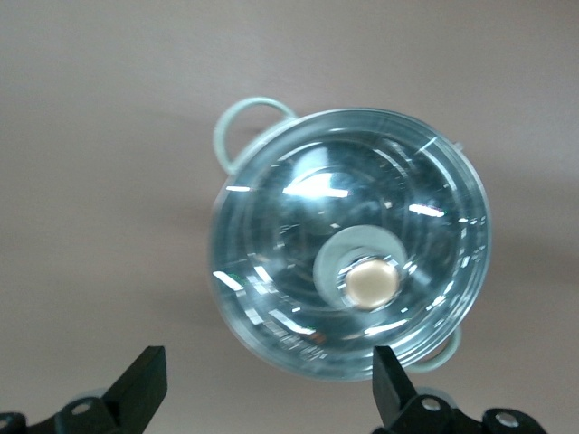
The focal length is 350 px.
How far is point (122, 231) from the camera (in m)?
0.411
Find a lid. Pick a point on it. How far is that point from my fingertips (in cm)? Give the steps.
Where the fingertips would meet: at (270, 353), depth ≈ 16.4 cm
Lid: at (350, 235), depth ≈ 26.0 cm
Ahead = object depth - fingertip depth = 26.0 - 16.4 = 9.6 cm
Right of the fingertips ≈ 5.3 cm
Down from the fingertips ≈ -5.2 cm
Straight-line distance = √(ahead² + right² + down²) = √(9.6² + 5.3² + (-5.2)²) = 12.1 cm
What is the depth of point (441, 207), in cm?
32.2
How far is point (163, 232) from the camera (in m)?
0.416
